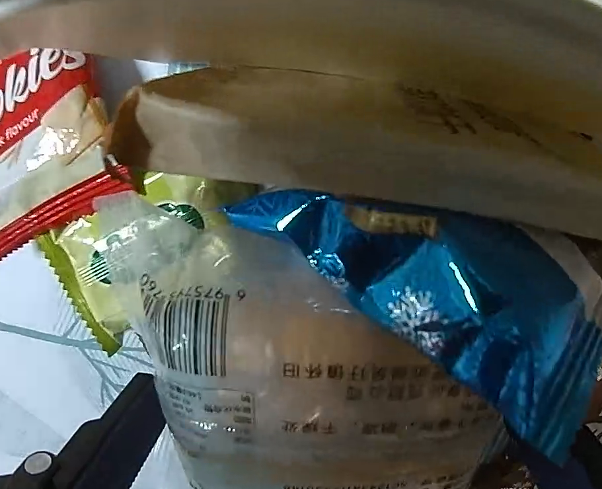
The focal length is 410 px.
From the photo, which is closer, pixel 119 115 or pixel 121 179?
pixel 119 115

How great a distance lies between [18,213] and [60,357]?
2.60 inches

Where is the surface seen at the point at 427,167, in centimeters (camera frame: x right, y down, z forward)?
(1.8, -1.1, 5.5)

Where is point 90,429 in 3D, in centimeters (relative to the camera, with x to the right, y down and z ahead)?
(-4.9, 4.2, 7.8)

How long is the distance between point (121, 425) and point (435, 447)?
73 mm

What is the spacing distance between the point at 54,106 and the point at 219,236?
2.46 inches

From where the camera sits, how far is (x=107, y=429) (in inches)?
3.10

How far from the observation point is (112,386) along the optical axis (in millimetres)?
140

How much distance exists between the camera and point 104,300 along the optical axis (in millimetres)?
112

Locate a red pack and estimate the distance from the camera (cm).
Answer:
(30, 147), 9.5 cm

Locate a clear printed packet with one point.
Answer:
(305, 382)

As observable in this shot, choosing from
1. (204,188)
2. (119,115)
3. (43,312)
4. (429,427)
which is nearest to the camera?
(119,115)

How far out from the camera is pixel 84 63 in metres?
0.093

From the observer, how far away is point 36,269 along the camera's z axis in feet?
0.422

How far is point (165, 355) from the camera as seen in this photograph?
76 millimetres

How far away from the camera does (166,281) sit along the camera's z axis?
0.078 meters

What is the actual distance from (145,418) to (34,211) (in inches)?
2.66

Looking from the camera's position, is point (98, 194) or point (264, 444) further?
point (98, 194)

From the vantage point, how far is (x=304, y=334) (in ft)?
0.238
